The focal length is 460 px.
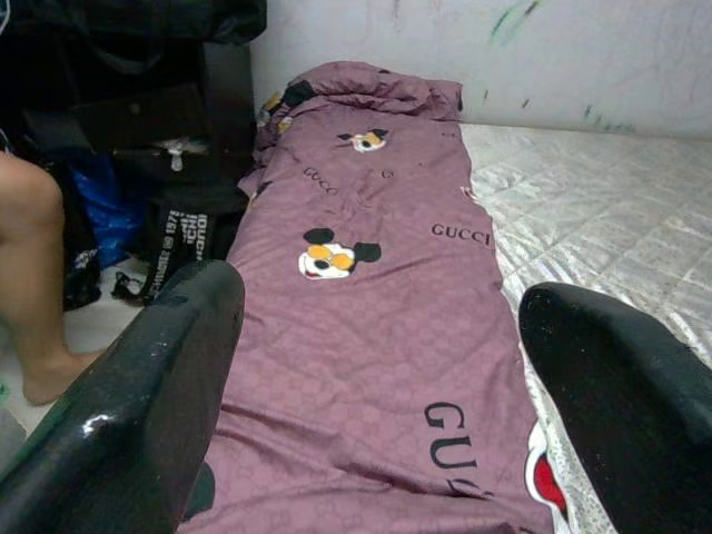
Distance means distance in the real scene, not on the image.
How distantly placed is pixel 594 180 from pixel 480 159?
0.265 meters

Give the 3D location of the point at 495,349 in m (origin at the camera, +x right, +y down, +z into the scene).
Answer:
(0.169, 0.102, 0.552)

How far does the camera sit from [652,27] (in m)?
1.182

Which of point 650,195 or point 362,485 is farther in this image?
point 650,195

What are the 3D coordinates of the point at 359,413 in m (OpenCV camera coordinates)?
(0.002, 0.154, 0.473)

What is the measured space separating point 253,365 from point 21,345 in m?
0.617

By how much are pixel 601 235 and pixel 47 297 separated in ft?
3.398

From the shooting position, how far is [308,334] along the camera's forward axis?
568 mm

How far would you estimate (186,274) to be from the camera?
88 millimetres

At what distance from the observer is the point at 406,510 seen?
35.2 centimetres

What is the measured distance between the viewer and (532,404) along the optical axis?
19.97 inches

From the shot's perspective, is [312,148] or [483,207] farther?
[312,148]

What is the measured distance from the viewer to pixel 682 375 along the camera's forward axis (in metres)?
0.060

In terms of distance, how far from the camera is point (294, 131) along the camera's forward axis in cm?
110.0

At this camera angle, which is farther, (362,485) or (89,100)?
(89,100)

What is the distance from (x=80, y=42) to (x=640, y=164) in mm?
1298

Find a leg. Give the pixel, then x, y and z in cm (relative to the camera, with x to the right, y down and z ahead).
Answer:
(28,278), at (-58.5, 2.2, 79.9)

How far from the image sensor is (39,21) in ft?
2.675
